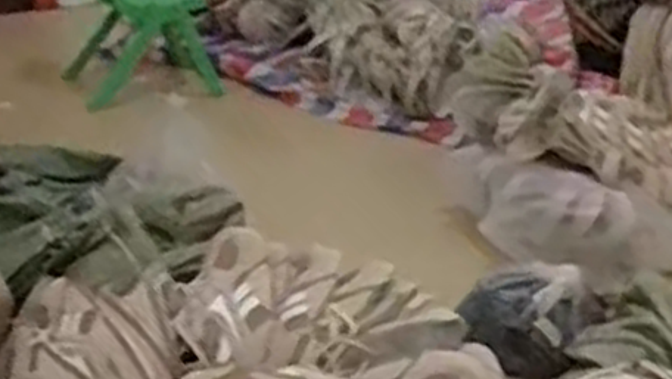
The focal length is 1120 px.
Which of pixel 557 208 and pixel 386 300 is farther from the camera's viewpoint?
pixel 557 208

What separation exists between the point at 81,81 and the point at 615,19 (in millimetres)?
1339

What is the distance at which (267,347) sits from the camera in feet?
4.18

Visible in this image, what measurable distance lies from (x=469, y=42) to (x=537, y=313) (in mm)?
1160

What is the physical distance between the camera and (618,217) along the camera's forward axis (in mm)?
2123

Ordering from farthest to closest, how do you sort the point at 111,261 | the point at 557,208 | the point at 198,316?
1. the point at 557,208
2. the point at 111,261
3. the point at 198,316

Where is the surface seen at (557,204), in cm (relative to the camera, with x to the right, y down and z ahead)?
(42.1, 2.8, 210.9)

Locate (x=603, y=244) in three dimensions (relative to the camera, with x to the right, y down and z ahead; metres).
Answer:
(0.513, 0.104, 2.120)

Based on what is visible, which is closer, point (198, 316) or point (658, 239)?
point (198, 316)

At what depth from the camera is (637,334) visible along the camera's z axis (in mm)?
1673

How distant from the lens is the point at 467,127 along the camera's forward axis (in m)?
2.54

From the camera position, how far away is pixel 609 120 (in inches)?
89.07

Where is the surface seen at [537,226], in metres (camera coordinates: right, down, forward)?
(0.386, 0.070, 2.131)

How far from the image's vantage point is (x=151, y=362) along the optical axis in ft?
4.10

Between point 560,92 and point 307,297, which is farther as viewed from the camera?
point 560,92

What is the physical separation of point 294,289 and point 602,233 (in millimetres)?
943

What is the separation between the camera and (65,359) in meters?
1.19

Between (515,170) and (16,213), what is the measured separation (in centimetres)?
96.7

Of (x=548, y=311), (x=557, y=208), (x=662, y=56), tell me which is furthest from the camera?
(x=662, y=56)

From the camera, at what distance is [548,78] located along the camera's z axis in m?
2.23

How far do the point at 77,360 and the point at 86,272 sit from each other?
0.40m

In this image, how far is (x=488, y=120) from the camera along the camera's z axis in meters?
2.52

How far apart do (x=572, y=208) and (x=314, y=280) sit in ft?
2.84
